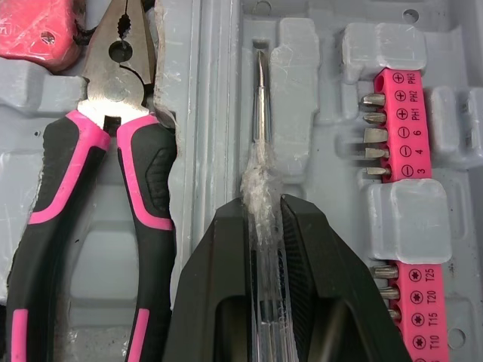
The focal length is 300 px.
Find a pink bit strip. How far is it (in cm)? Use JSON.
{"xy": [93, 136], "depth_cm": 10.9}
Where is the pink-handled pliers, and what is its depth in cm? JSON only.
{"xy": [119, 63], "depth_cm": 11.8}
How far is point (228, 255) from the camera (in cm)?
6.7
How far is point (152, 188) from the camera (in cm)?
10.8
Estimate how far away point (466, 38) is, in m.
0.129
